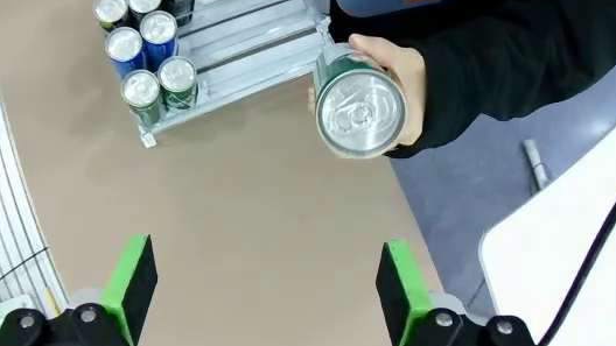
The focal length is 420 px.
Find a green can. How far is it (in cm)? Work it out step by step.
Location: (179, 79)
Edge pixels: (160, 82), (196, 82)
Span in pixels = 196 − 160 = 36 px
Actual span ≈ 4.9 cm
Depth = focal length × actual span / span in pixels = 420 × 4.9 / 36 = 57.2 cm
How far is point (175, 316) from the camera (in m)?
0.623
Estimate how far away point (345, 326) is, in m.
0.651
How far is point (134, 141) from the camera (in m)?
0.672
